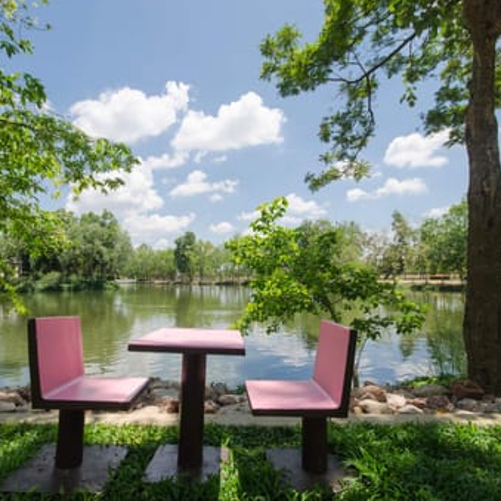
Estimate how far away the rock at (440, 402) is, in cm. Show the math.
Opposite edges: (426, 404), (454, 406)
Physical size ≈ 29.2 cm
Apparent size = √((454 − 426)² + (406 − 404)²) = 28 px
Focal length ≈ 360 px
Distance from the camera = focal length × physical size ÷ apparent size = 360 × 29.2 ÷ 28 = 375.4 cm
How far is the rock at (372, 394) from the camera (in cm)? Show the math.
Opposite edges: (355, 391), (386, 395)
Physical size ≈ 34.6 cm
Apparent size = √((386 − 355)² + (395 − 391)²) = 31 px
Distance from the camera = focal length × physical size ÷ apparent size = 360 × 34.6 ÷ 31 = 401.8 cm
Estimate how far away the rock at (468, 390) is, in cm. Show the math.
Opposite edges: (449, 391), (483, 390)
Physical size ≈ 37.1 cm
Apparent size = √((483 − 449)² + (391 − 390)²) = 34 px
Distance from the camera = focal length × physical size ÷ apparent size = 360 × 37.1 ÷ 34 = 392.8 cm
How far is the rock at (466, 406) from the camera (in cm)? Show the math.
Opposite edges: (456, 402), (480, 407)
Physical size ≈ 24.7 cm
Apparent size = √((480 − 456)² + (407 − 402)²) = 25 px
Distance from the camera = focal length × physical size ÷ apparent size = 360 × 24.7 ÷ 25 = 355.7 cm
